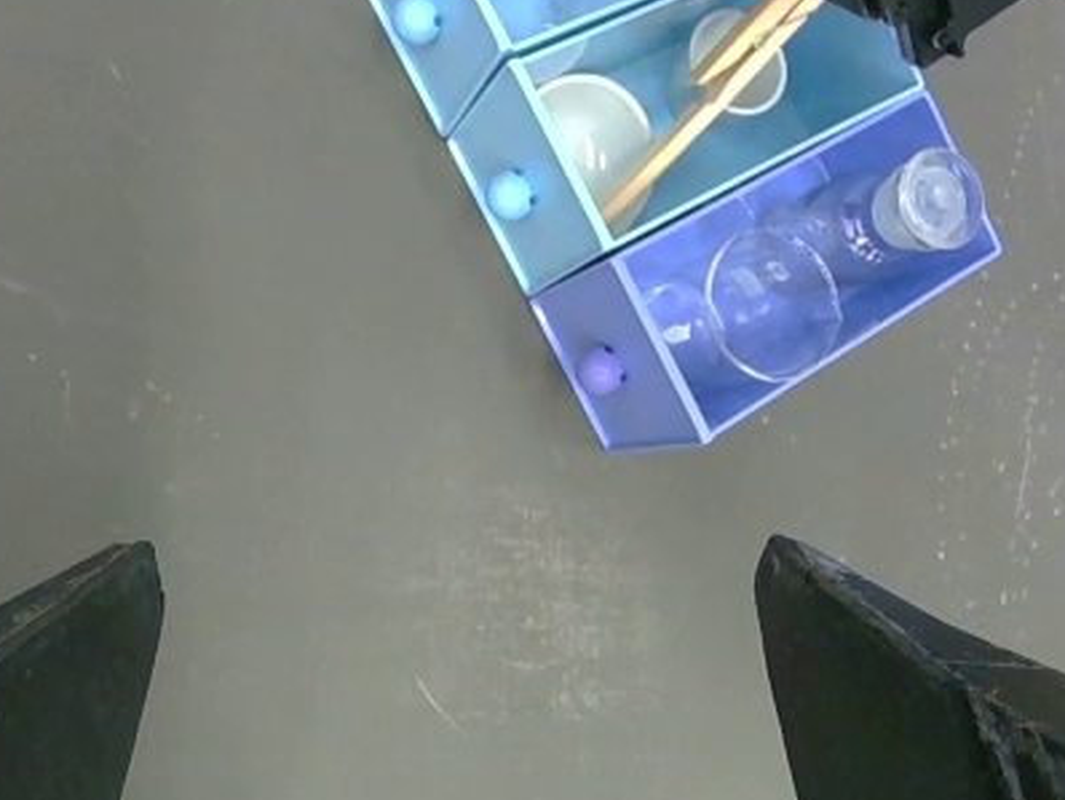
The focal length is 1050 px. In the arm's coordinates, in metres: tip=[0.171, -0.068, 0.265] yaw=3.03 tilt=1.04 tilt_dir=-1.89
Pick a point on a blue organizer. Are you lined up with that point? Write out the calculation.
Blue organizer: pixel (651, 408)
Where the gripper would land if it went straight down: (243, 574)
Gap right in the image ~ 0.144 m
Gap up in the image ~ 0.061 m
Image right, in the arm's axes = (cos(yaw), sin(yaw)) = (cos(3.03), sin(3.03)) = (-0.994, 0.111)
Image up, in the arm's axes = (-sin(yaw), cos(yaw)) = (-0.111, -0.994)
Move = gap right * image right + gap up * image up = 0.144 * (-0.994, 0.111) + 0.061 * (-0.111, -0.994) = (-0.150, -0.045) m
Goal = tip + move = (0.171, -0.068) + (-0.150, -0.045) = (0.021, -0.113) m
Distance to move = sqrt((-0.150)**2 + (-0.045)**2) = 0.157 m
Lined up (within 0.02 m)? 0.157 >= 0.02, so no
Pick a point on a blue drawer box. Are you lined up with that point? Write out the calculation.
Blue drawer box: pixel (846, 70)
Where the gripper would land if it went straight down: (243, 574)
Gap right in the image ~ 0.245 m
Gap up in the image ~ 0.213 m
Image right, in the arm's axes = (cos(yaw), sin(yaw)) = (cos(3.03), sin(3.03)) = (-0.994, 0.111)
Image up, in the arm's axes = (-sin(yaw), cos(yaw)) = (-0.111, -0.994)
Move = gap right * image right + gap up * image up = 0.245 * (-0.994, 0.111) + 0.213 * (-0.111, -0.994) = (-0.267, -0.185) m
Goal = tip + move = (0.171, -0.068) + (-0.267, -0.185) = (-0.096, -0.253) m
Distance to move = sqrt((-0.267)**2 + (-0.185)**2) = 0.325 m
Lined up (within 0.02 m)? 0.325 >= 0.02, so no
